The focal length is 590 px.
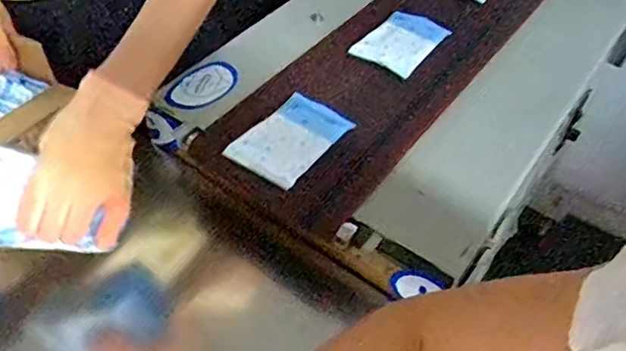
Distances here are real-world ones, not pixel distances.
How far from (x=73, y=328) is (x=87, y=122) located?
0.28 m

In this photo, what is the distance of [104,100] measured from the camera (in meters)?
0.53

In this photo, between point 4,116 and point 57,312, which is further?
point 57,312

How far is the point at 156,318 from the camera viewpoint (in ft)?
2.37

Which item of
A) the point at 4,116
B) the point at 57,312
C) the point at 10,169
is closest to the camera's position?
the point at 10,169

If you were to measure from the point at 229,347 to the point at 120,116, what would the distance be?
472 millimetres

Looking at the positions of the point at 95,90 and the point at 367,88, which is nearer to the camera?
the point at 95,90

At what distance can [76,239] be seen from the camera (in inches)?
21.34

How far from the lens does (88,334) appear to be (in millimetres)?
686

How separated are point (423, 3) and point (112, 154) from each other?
0.71m

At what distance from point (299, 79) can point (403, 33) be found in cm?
16.2

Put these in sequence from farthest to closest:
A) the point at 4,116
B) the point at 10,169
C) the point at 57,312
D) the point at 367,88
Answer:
the point at 367,88
the point at 57,312
the point at 4,116
the point at 10,169

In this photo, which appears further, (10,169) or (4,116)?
(4,116)

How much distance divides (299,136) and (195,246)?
25.1cm

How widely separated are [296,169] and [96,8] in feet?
0.96

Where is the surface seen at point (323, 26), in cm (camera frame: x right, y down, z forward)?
(2.5, -34.1, 135.3)

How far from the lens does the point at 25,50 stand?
64.0 centimetres

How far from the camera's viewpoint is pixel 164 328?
2.383 feet

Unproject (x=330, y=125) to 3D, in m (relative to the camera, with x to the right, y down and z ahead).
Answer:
(0.020, -0.058, 0.686)

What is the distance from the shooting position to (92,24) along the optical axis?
2.207 feet

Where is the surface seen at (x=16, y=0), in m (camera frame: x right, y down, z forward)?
(-0.328, -0.194, 0.656)

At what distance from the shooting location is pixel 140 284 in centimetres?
71.9

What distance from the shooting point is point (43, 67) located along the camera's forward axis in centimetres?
64.4
